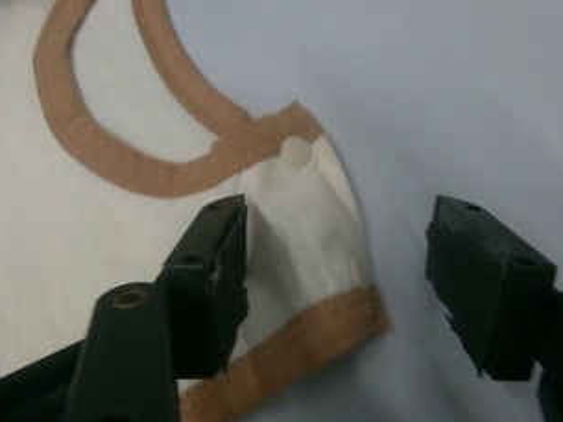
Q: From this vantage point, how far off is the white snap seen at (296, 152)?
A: ~10.1 cm.
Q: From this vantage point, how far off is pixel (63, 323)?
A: ~10.7 cm.
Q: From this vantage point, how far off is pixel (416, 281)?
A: ~10.3 cm.
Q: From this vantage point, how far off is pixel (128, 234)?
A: ~11.6 cm.
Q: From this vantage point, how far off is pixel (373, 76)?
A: ~13.1 cm.
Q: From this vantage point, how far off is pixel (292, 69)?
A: ~13.5 cm.
